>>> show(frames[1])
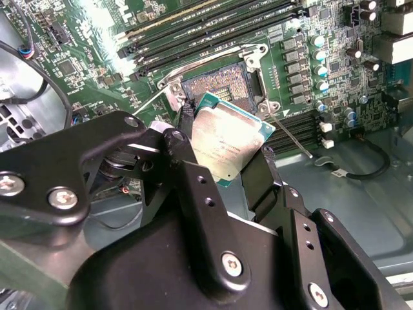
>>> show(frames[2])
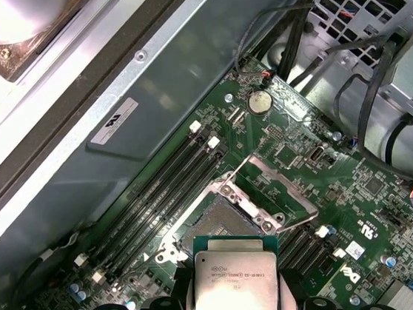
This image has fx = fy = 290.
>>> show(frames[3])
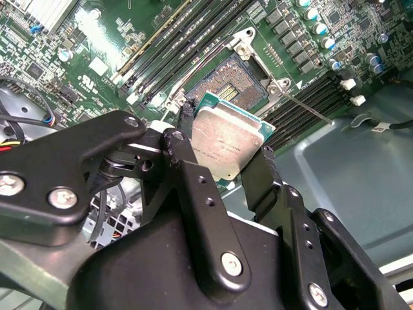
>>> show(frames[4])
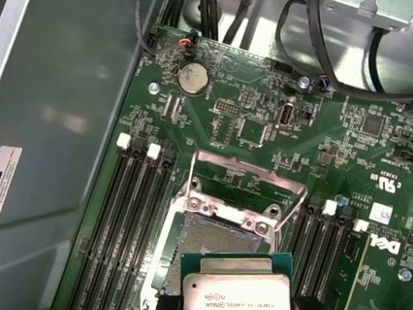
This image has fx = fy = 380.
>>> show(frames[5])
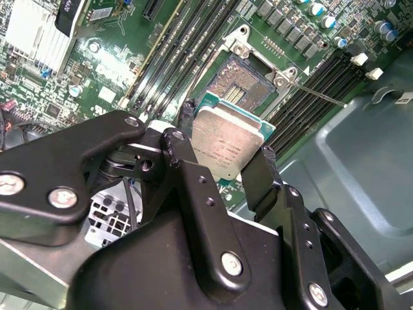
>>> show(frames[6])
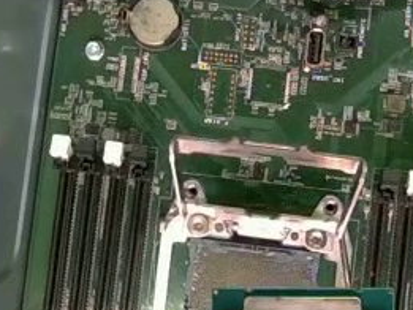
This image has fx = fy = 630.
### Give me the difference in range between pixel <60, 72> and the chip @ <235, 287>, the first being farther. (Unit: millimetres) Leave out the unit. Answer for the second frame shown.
156

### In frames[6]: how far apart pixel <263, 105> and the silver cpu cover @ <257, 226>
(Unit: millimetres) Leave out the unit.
48

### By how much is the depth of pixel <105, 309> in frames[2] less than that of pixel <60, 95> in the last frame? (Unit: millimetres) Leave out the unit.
156

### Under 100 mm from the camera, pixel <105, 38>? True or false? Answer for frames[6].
false

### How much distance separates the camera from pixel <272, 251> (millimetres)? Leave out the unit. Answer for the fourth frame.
247

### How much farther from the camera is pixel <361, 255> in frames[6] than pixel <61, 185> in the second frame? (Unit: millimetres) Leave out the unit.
86

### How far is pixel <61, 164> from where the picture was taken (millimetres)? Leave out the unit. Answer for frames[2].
117

